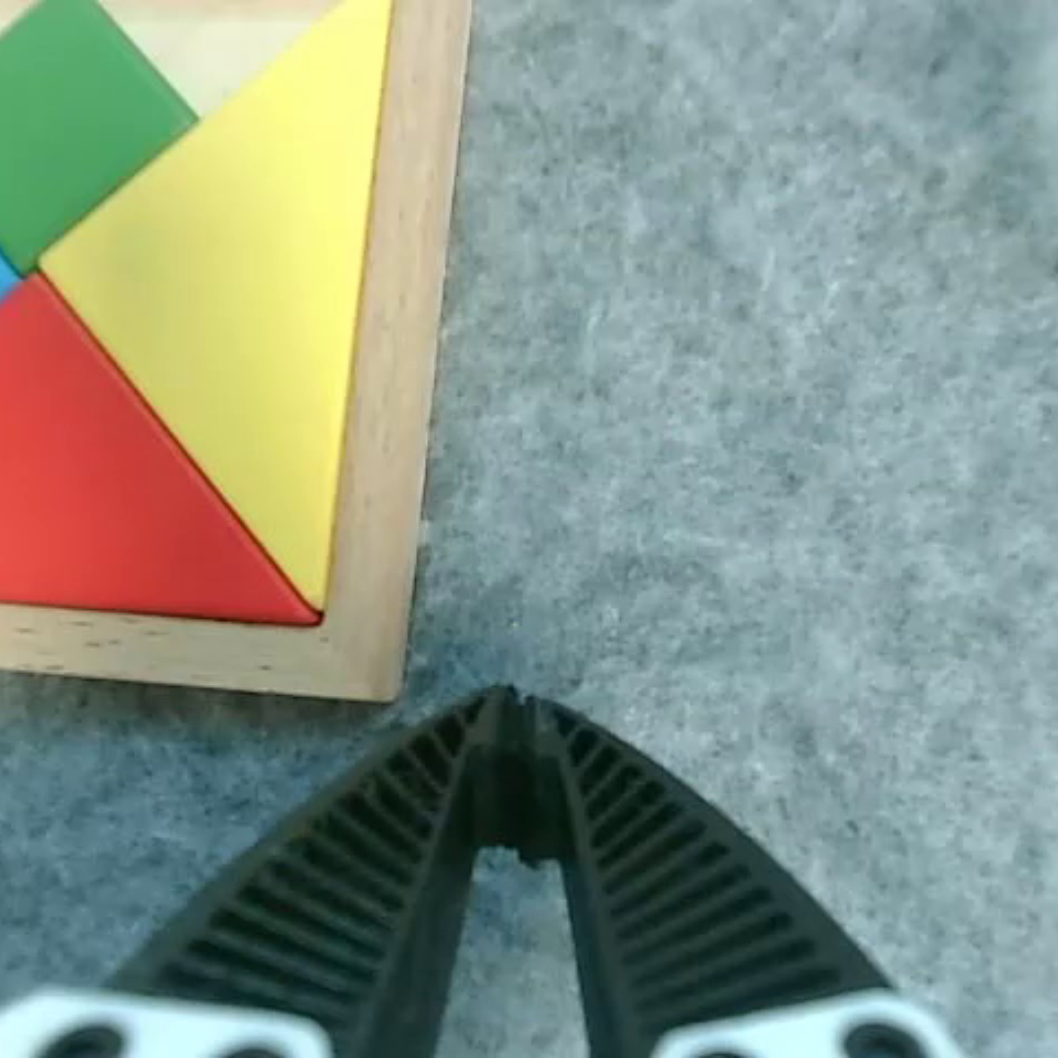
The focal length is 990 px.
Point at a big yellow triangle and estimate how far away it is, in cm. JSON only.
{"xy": [212, 274], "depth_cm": 14.2}
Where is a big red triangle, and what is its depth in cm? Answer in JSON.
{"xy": [16, 479], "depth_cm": 14.0}
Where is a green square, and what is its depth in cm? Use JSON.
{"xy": [51, 120], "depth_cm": 14.8}
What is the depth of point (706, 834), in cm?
9.8
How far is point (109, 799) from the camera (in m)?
0.142
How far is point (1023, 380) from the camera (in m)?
0.139
